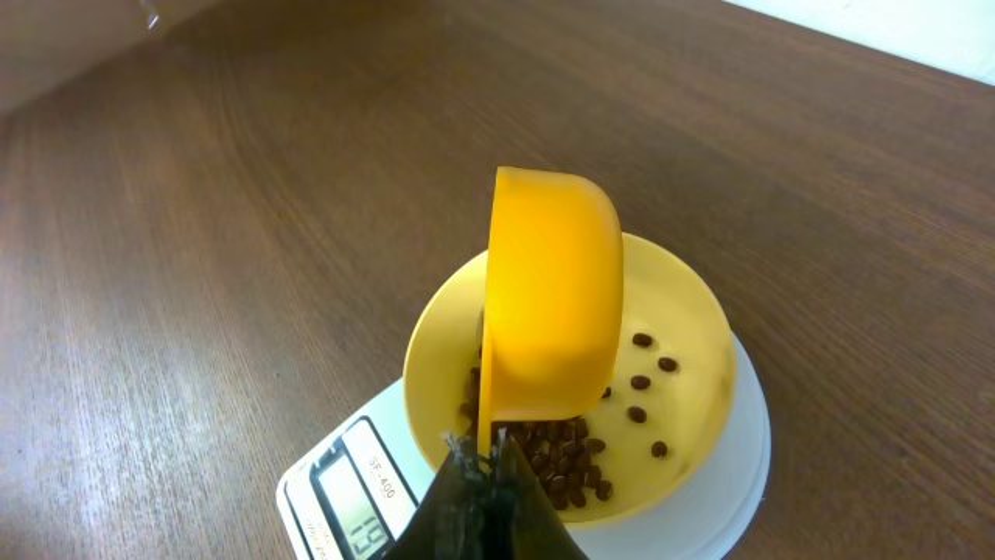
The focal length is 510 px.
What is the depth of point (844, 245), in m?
0.28
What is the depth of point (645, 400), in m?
0.21
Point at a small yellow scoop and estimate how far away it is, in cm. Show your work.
Pixel: (554, 262)
Endpoints: (486, 311), (621, 318)
Size in the image = √((621 − 486)² + (318 − 311)²) = 135 px
Actual size ≈ 2.8 cm
Depth = focal length × actual size / size in the image = 510 × 2.8 / 135 = 10.6 cm
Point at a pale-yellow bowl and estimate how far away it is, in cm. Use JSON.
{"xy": [672, 310], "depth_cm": 20.2}
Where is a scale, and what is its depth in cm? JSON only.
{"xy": [353, 487], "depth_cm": 24.0}
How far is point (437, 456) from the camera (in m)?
0.18
